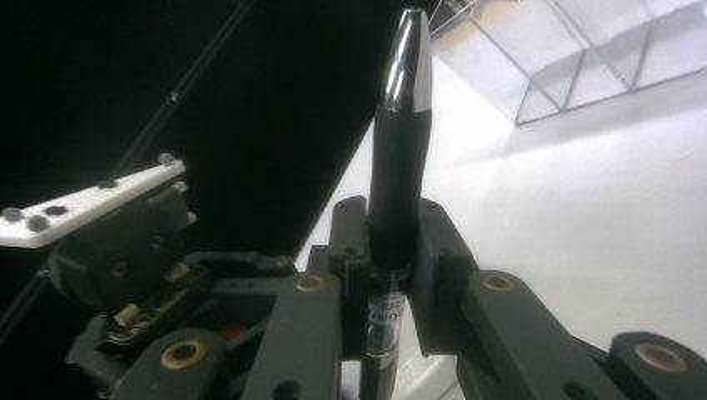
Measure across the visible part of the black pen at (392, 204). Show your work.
True size ≈ 1.1 cm
Endpoints: (371, 202), (417, 208)
Size in pixels = √((417 - 371)² + (208 - 202)²) = 46 px
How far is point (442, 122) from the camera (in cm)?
38.6
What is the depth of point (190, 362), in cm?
5.3
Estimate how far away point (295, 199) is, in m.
1.292
